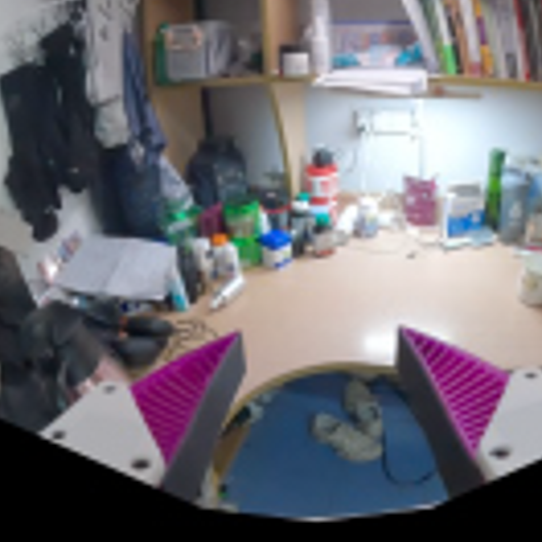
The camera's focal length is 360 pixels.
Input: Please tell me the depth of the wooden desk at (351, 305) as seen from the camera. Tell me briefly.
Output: The camera is 77.4cm from the wooden desk at (351, 305).
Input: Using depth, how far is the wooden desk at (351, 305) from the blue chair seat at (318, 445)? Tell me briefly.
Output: Around 73.6cm, point to point.
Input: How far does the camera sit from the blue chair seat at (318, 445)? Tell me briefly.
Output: 122.2cm or so.
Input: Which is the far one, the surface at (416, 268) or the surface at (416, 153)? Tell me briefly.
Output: Farther: the surface at (416, 153)
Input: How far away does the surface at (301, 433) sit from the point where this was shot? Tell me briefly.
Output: About 128.0cm.
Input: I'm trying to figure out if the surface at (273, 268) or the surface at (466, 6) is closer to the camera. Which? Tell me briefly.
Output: I'd say the surface at (466, 6).
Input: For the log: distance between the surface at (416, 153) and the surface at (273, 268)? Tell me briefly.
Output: Just about 63.2cm.
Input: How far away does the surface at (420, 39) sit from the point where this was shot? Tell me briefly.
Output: Roughly 61.5cm.
